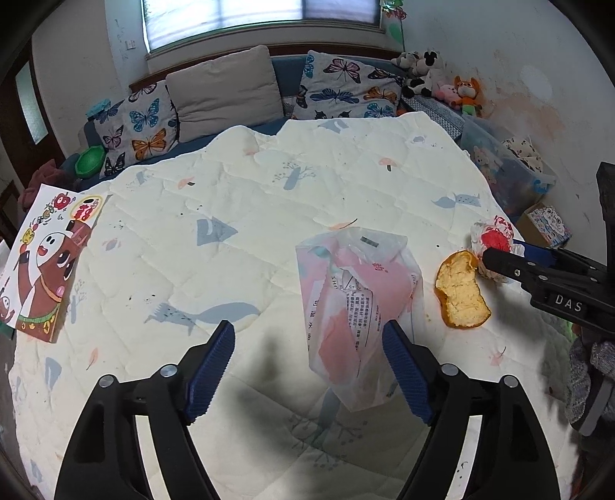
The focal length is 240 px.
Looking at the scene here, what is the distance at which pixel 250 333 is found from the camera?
167 millimetres

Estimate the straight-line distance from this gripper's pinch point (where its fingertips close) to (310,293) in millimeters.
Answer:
21

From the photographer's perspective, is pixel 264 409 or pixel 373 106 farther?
pixel 373 106

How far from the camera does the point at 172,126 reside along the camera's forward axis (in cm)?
101.6

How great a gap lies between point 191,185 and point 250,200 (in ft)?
0.318

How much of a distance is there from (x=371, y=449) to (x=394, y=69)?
1695 millimetres

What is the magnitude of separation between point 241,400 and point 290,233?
0.150 metres

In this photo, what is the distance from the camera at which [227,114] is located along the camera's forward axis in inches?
40.55

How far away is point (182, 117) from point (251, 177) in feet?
3.948

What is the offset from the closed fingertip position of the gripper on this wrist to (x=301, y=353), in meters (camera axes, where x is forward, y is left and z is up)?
(0.028, 0.003, -0.030)

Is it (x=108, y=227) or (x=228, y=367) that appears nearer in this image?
(x=228, y=367)

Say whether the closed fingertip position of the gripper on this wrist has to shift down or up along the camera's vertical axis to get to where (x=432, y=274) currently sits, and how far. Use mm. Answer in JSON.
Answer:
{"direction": "up", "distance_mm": 23}

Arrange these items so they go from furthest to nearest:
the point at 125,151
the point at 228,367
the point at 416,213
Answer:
the point at 125,151
the point at 416,213
the point at 228,367

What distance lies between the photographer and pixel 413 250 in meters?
0.209

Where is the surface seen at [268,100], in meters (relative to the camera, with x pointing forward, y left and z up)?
(1.050, 0.203, 0.864)

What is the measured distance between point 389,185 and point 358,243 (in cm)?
13.4

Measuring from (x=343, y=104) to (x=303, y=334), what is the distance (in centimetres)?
127.0

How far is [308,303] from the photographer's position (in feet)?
0.467

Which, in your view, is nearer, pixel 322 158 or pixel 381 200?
pixel 381 200

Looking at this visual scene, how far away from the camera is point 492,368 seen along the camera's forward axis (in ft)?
0.452

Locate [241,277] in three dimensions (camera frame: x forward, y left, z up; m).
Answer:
(0.194, 0.055, -0.014)

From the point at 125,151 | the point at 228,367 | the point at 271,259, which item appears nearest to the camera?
the point at 228,367

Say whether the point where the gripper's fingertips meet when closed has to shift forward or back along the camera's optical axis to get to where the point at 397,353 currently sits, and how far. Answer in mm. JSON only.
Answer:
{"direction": "back", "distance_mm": 36}

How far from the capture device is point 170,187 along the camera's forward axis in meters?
0.274

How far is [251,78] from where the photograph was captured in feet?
3.084

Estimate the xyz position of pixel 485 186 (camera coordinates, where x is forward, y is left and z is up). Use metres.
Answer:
(0.271, -0.272, 0.115)

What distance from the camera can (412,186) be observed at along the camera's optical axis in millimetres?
264
